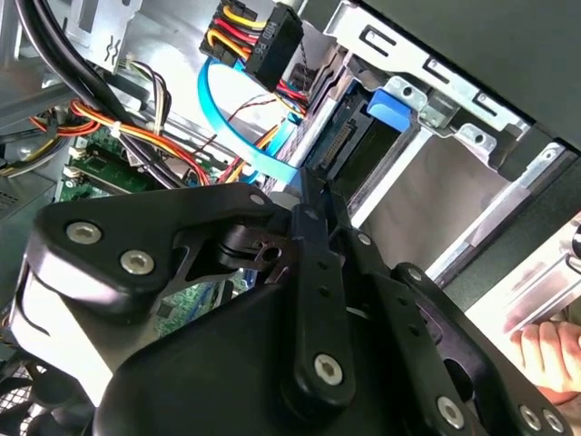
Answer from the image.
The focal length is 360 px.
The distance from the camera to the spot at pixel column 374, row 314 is 4 inches.
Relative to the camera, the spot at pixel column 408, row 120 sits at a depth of 5 inches.
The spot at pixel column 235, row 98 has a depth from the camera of 11 inches.
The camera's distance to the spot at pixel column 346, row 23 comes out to 4 inches.
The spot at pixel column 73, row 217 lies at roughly 3 inches from the camera.
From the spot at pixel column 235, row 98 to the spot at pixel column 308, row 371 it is 10 inches.
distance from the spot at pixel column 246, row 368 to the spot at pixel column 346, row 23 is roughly 4 inches
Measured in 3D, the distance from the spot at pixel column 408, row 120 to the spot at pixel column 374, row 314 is 3 inches.
